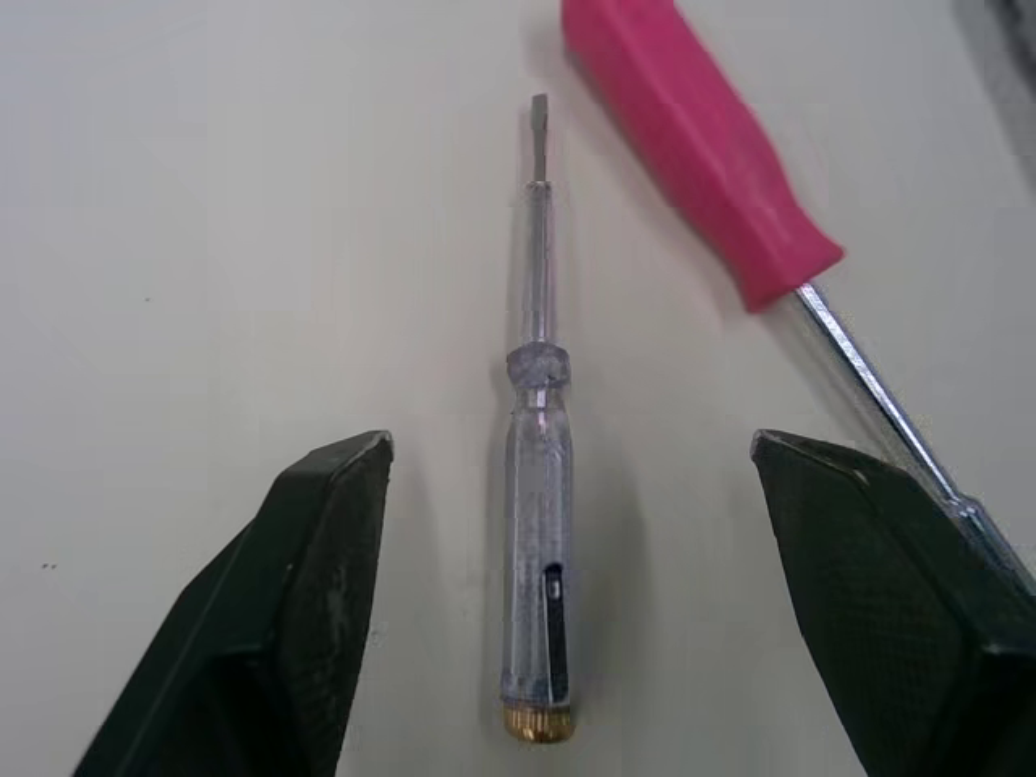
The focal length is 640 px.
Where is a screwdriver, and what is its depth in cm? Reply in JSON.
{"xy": [534, 675], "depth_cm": 10.6}
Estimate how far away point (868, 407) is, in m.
0.138
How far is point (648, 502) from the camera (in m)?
0.131
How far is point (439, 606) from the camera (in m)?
0.121
